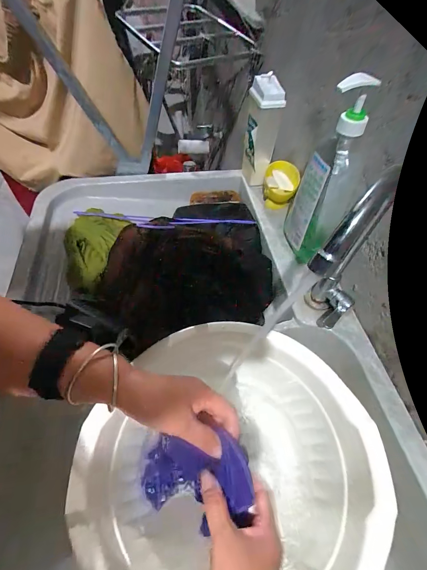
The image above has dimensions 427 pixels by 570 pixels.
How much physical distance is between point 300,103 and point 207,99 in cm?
106.2

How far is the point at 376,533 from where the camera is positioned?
0.322m

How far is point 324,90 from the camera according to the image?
0.489 meters

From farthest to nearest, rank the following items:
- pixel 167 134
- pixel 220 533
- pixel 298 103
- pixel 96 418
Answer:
pixel 167 134, pixel 298 103, pixel 96 418, pixel 220 533

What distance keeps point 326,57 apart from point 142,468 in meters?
0.702

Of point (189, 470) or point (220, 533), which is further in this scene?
point (189, 470)

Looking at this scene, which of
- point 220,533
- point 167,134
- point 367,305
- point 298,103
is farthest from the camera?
point 167,134

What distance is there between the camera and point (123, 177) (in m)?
0.661

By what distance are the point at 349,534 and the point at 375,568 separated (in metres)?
0.037

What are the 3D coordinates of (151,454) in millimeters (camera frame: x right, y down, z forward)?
(-100, 271, 457)

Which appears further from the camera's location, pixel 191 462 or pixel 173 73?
pixel 173 73

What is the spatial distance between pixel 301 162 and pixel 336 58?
0.611ft

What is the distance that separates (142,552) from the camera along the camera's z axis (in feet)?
1.222

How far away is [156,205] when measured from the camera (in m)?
0.688

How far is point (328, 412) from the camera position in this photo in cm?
39.6

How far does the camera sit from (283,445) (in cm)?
47.0

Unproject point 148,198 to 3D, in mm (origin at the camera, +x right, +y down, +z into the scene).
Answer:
(-153, -203, 675)

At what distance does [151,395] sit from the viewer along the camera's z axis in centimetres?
26.7

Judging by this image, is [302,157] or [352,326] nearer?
[352,326]

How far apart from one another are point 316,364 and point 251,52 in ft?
2.914

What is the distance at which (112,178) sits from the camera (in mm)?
658

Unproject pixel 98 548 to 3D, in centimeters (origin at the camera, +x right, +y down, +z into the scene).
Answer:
(-12.7, 29.1, 31.7)

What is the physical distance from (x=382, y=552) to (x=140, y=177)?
28.90 inches
